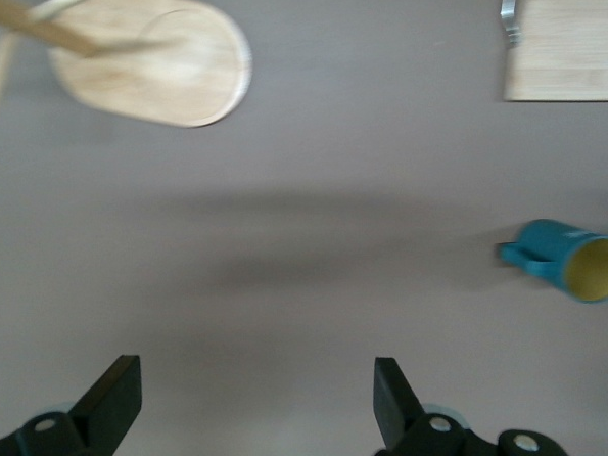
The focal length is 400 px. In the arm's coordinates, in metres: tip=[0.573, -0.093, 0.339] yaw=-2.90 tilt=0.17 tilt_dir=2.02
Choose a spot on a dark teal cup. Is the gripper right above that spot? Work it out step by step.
Dark teal cup: at (557, 252)
Spot straight below the gripper: (265, 194)
Offset right in the image ≈ 0.333 m
Offset up in the image ≈ -0.058 m
Image right, in the arm's axes = (cos(yaw), sin(yaw)) = (cos(-2.90), sin(-2.90)) = (-0.971, -0.239)
Image up, in the arm's axes = (-sin(yaw), cos(yaw)) = (0.239, -0.971)
Move = offset right × image right + offset up × image up = 0.333 × (-0.971, -0.239) + (-0.058) × (0.239, -0.971) = (-0.337, -0.023) m
New position = tip + move = (0.573, -0.093) + (-0.337, -0.023) = (0.236, -0.116) m
Length of the move = √((-0.337)² + (-0.023)²) = 0.338 m
Lined up (within 0.02 m)? 0.338 ≥ 0.02, so no
